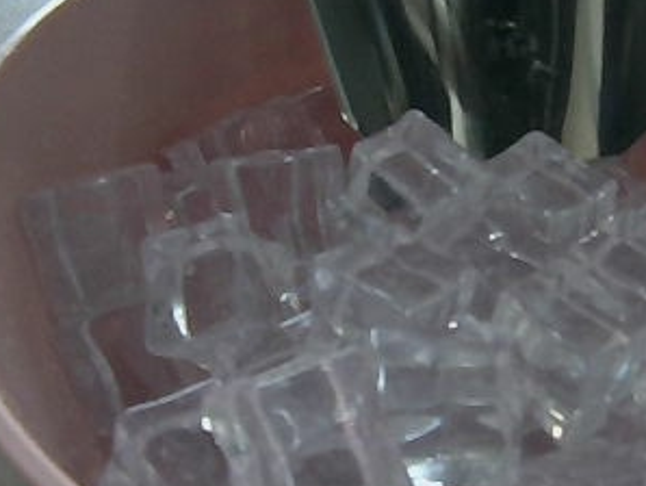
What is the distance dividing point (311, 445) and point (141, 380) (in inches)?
2.03

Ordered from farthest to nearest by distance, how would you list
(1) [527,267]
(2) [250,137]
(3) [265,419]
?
(2) [250,137]
(1) [527,267]
(3) [265,419]

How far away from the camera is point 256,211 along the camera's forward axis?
0.210 m

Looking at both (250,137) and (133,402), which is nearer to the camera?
(133,402)

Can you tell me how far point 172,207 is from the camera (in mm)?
206

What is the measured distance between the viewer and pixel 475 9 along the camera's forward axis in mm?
226

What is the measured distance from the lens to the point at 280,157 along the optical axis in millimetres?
213

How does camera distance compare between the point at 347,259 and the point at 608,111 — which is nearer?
the point at 347,259

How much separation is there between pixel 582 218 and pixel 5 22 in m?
0.268

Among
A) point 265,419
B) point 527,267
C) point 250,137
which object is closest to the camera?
point 265,419

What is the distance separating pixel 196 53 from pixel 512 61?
0.071m

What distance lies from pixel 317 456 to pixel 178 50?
0.360ft

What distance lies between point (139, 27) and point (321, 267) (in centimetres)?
6.8

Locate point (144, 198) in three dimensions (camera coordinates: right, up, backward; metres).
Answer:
(-0.034, 0.008, -0.199)

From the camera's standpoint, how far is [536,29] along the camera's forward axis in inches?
8.91

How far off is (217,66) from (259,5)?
0.017m

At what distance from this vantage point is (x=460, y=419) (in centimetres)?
16.1

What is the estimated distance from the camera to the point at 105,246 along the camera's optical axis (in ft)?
0.634

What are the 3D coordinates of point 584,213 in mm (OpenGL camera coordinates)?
(51, 6, -193)

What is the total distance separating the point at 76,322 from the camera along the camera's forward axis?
0.626 ft

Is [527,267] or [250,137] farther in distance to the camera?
[250,137]

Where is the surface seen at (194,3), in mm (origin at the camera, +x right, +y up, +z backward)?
(-28, 53, -228)

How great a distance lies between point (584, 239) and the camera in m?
0.189
